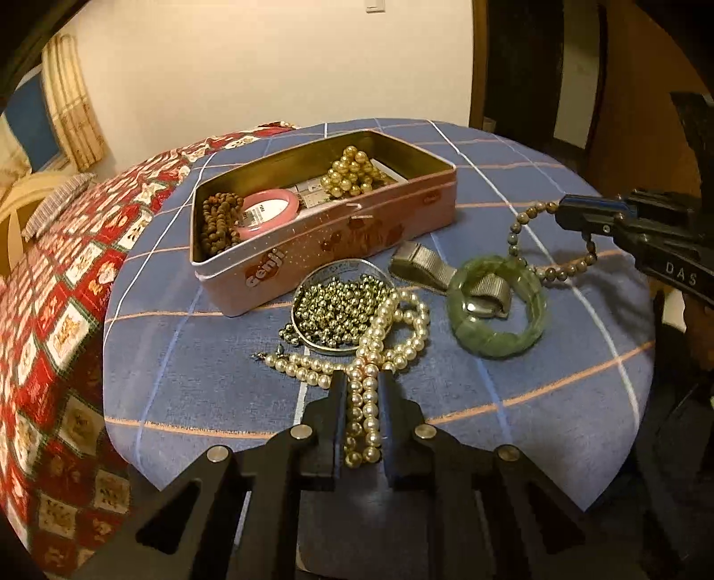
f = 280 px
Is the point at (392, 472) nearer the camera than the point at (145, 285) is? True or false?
True
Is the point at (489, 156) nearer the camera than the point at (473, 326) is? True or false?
False
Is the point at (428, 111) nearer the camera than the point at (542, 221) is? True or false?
False
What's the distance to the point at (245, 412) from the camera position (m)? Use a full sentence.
The depth at the point at (245, 412) is 0.120 m.
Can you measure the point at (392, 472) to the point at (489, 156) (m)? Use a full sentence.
The Euclidean distance from the point at (392, 472) to the point at (489, 156) measures 0.385 m.
